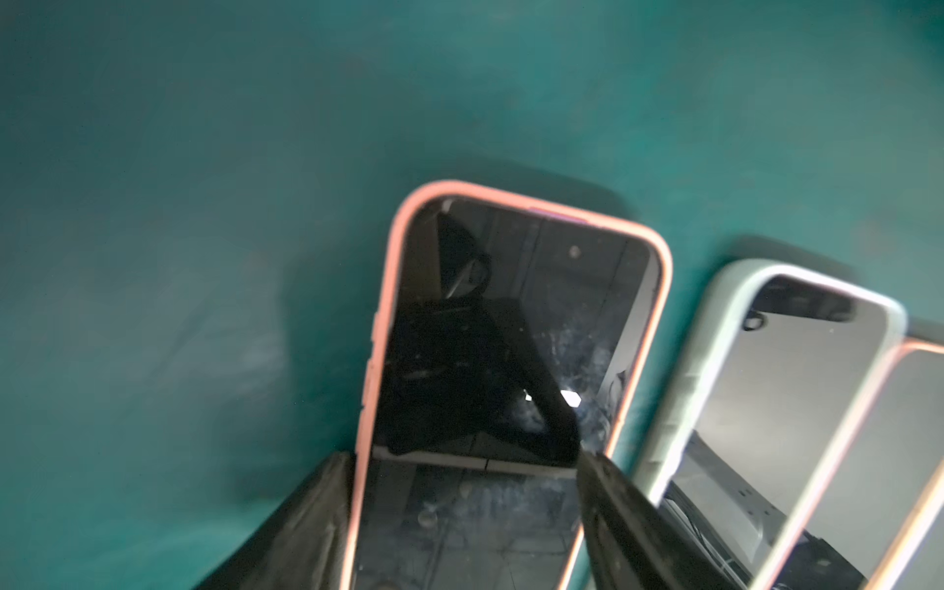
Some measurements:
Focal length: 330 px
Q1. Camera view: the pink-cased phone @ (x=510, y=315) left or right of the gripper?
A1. right

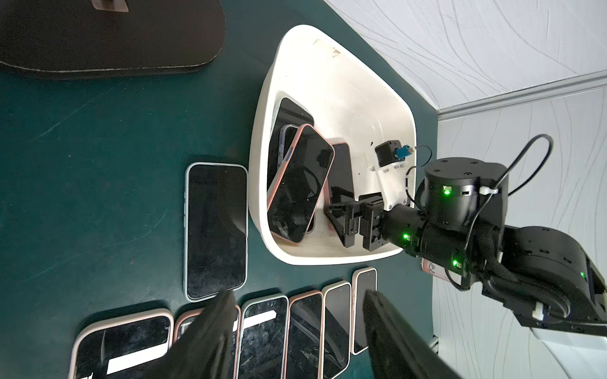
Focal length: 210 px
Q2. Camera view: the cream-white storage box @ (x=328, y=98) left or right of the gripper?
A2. right

